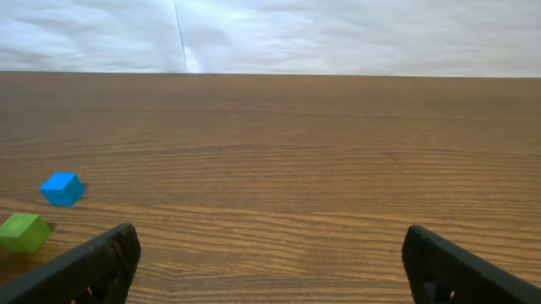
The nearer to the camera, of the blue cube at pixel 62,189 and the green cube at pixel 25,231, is the green cube.
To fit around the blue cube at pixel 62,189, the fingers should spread 0.040 m.
